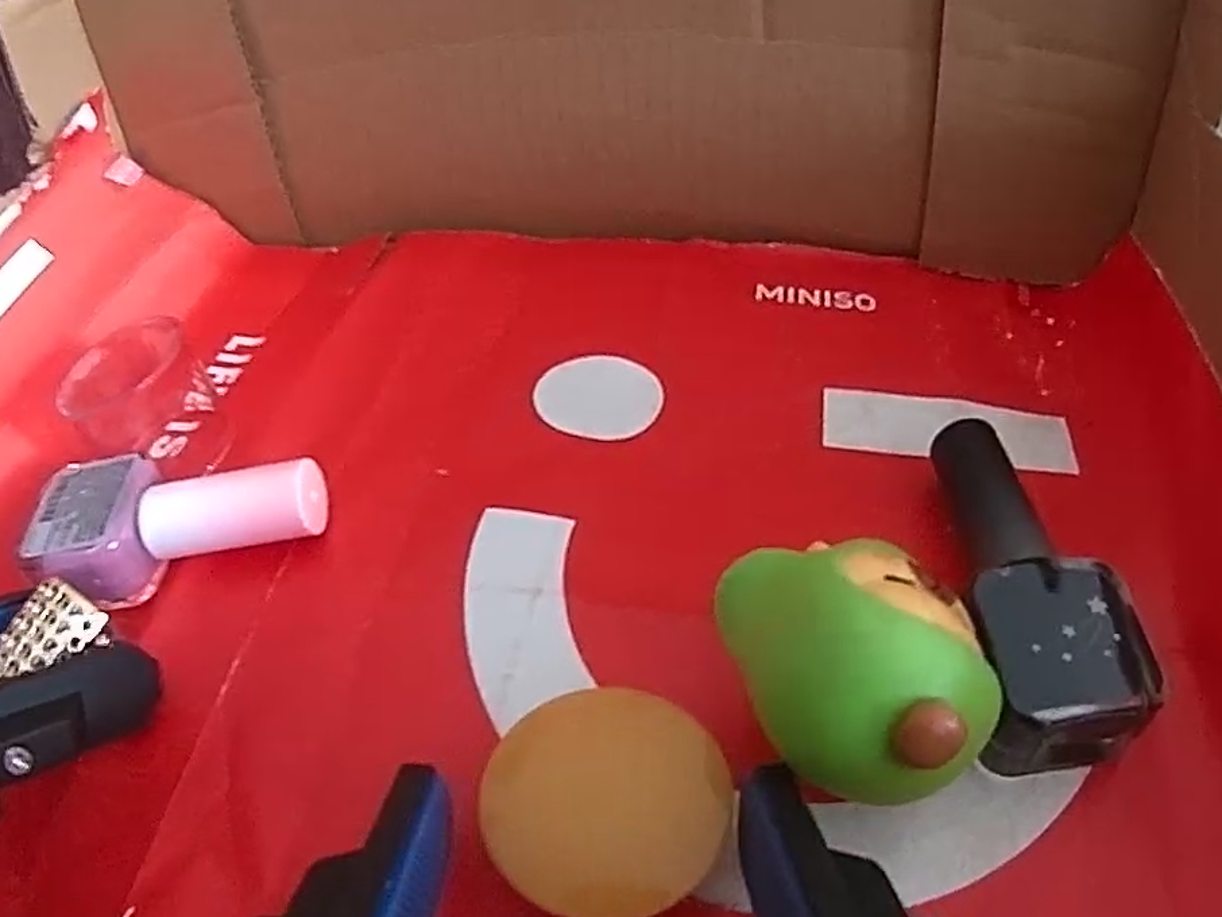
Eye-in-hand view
Input: If a cursor that belongs on the black nail polish bottle seen at (x=1050, y=619) sat on the green avocado toy instead, which way would it be off, right or left?
Output: left
Input: If a vertical line swept across the image from right to left, which would it hit last: the green avocado toy or the orange ball?
Output: the orange ball
Input: For a grab at the centre of this view, which way should the robot correct to get the black nail polish bottle seen at (x=1050, y=619), right or left?
Output: right
